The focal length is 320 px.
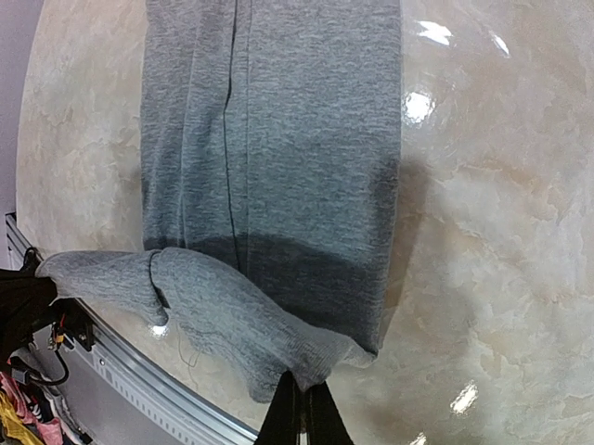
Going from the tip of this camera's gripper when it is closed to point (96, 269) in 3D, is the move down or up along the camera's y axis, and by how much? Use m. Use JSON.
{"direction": "up", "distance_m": 0.025}

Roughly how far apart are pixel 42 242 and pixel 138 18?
358 millimetres

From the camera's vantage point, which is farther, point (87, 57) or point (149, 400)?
point (149, 400)

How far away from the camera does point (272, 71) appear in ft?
0.66

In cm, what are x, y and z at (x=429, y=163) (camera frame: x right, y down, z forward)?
(8.0, -3.5, 18.0)

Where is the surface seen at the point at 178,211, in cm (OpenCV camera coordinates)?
(-9.7, -0.8, 24.4)

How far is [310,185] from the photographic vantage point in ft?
0.68

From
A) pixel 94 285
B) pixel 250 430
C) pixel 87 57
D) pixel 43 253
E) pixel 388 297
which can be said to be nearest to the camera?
pixel 250 430

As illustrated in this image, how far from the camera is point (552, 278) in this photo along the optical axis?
16.3 centimetres

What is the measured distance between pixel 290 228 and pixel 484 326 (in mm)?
155

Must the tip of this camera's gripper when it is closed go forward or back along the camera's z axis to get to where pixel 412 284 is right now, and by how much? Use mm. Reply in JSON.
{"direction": "forward", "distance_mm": 106}

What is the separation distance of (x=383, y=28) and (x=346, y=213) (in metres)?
0.12

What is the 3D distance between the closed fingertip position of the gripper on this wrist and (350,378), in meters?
0.16

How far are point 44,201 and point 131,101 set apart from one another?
0.788 ft

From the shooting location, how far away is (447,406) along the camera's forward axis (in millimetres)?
208

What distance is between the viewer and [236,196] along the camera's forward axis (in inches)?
8.91

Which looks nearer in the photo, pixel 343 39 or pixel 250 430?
pixel 250 430

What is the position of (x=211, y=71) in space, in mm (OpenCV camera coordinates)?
(-64, -109, 207)

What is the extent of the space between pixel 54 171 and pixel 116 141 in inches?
5.89

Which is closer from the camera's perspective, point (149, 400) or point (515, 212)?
point (515, 212)

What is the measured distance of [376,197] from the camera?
0.19m

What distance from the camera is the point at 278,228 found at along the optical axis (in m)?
0.22

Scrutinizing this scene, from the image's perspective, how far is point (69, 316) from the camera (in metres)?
0.35

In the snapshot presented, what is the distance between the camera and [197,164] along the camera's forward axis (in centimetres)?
22.2

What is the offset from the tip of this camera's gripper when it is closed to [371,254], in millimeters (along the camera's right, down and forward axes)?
(46, -31, 106)

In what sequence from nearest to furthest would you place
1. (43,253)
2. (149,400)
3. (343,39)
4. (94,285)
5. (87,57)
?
(94,285) → (343,39) → (87,57) → (149,400) → (43,253)

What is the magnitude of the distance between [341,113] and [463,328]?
0.17 m
